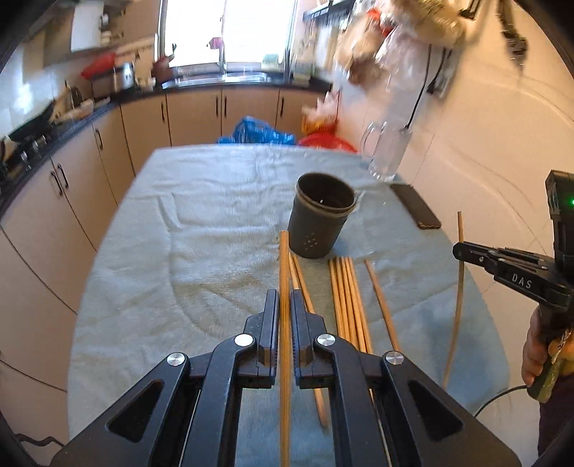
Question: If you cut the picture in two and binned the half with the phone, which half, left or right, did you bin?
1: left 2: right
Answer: 2: right

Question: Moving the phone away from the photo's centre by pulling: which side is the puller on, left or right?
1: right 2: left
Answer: 1: right

